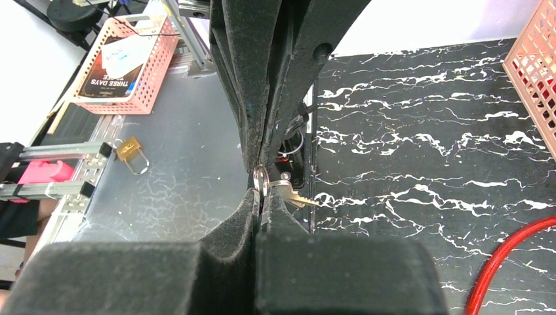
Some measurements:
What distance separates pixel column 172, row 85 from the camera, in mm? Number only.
783
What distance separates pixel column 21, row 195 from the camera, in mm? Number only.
663
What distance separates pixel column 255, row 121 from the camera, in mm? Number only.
137
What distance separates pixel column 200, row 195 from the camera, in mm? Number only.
580
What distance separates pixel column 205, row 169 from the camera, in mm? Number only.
612
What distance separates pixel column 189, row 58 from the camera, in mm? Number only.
830
